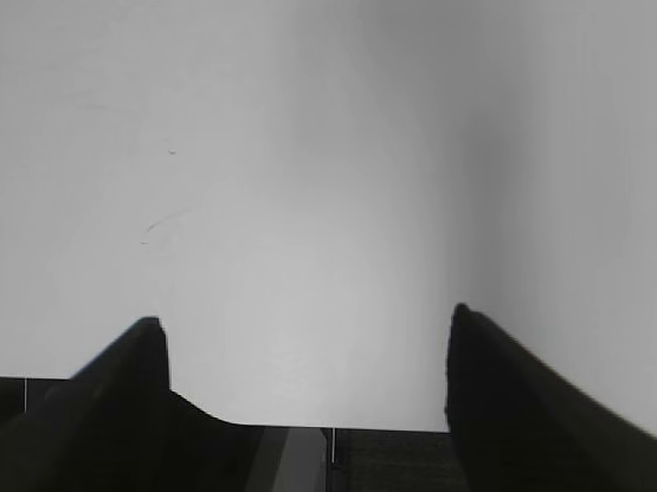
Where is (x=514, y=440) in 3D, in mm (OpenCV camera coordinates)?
(29, 31, 94)

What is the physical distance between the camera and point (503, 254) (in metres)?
0.34

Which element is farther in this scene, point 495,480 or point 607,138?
point 607,138

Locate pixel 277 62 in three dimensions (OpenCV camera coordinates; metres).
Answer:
(-0.030, -0.107, 0.333)

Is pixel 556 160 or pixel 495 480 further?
pixel 556 160

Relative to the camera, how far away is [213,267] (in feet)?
1.14

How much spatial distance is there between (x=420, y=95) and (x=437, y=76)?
1.4 cm

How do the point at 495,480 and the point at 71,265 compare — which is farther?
the point at 71,265

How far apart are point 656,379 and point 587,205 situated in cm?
10.9

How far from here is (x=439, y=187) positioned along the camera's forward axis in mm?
338

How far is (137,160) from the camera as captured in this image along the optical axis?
0.34 m

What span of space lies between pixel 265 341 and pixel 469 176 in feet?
0.51

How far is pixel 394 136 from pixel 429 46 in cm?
5.4

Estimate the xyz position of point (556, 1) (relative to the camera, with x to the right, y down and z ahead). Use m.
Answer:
(0.127, -0.136, 0.325)

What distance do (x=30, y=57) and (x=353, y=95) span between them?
0.19 m

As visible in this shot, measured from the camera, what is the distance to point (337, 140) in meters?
0.34

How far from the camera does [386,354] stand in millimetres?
351

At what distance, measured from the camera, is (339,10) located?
1.079 ft

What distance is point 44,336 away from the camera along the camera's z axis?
0.36 metres

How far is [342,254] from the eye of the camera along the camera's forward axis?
34.5 cm

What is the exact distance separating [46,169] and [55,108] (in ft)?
0.12
